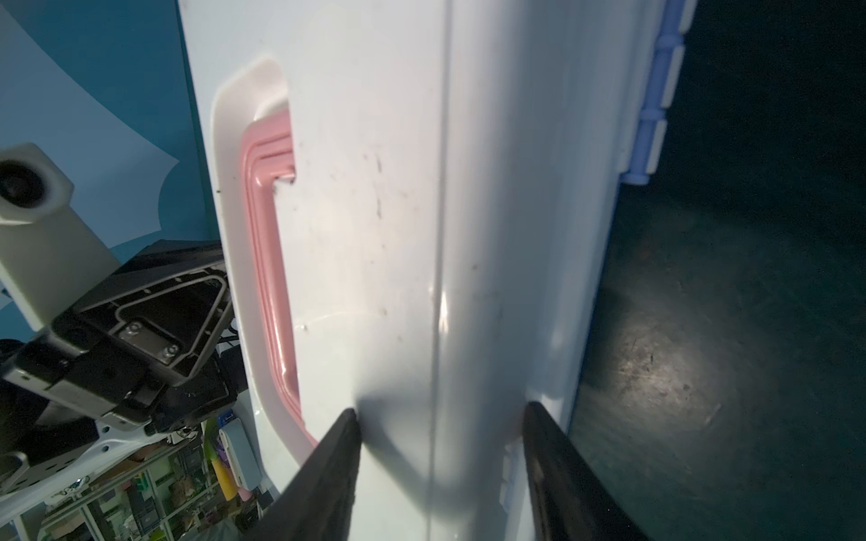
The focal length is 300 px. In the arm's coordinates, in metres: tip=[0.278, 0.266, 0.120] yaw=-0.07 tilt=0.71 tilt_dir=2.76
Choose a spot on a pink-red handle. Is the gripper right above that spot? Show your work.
Pink-red handle: pixel (267, 235)
Spot straight below the gripper: (431, 428)
Gap right in the image: about -0.060 m
Gap up in the image: about 0.052 m
Image right, in the arm's axes = (cos(yaw), sin(yaw)) = (cos(-0.07), sin(-0.07)) = (0.998, -0.070)
Image up, in the arm's axes = (-sin(yaw), cos(yaw)) = (0.070, 0.998)
Move = gap right * image right + gap up * image up = -0.060 * (0.998, -0.070) + 0.052 * (0.070, 0.998) = (-0.056, 0.056) m
Target = tip + move = (0.278, 0.266) + (-0.056, 0.056) = (0.222, 0.322) m
Length of the move = sqrt((-0.056)^2 + 0.056^2) = 0.079 m
Lined up (within 0.02 m)? 0.079 >= 0.02, so no
